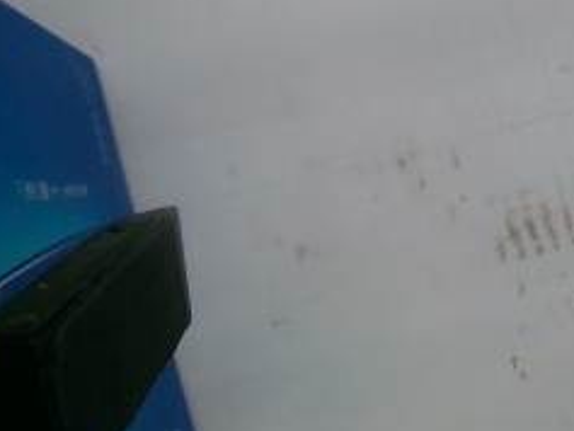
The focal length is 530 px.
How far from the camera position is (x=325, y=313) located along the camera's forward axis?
0.30 meters

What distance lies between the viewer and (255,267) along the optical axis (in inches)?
11.85

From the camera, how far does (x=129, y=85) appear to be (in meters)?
0.30

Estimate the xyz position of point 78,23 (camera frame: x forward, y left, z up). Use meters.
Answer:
(0.295, 0.109, 0.103)

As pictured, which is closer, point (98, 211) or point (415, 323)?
point (98, 211)

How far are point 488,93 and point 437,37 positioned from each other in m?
0.04

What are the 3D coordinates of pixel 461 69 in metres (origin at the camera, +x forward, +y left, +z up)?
(0.289, -0.100, 0.084)

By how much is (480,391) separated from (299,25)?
23.7 cm

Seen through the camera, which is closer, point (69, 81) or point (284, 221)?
point (69, 81)

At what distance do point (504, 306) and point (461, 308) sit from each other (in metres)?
0.03

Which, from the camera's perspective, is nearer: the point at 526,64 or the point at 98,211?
the point at 98,211

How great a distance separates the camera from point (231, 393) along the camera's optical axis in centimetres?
30.7

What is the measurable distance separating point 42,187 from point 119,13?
0.14 meters

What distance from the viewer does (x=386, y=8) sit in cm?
28.8

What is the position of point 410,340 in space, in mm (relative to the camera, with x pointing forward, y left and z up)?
(301, -72, -73)

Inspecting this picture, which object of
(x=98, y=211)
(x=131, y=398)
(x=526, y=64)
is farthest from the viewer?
(x=526, y=64)

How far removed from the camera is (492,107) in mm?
290

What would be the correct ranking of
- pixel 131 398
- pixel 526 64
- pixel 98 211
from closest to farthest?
1. pixel 131 398
2. pixel 98 211
3. pixel 526 64

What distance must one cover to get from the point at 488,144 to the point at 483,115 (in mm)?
17

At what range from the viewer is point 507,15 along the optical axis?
0.936ft

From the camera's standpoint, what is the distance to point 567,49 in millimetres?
285

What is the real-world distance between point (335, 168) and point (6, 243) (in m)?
0.17

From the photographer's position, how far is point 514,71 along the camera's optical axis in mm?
288
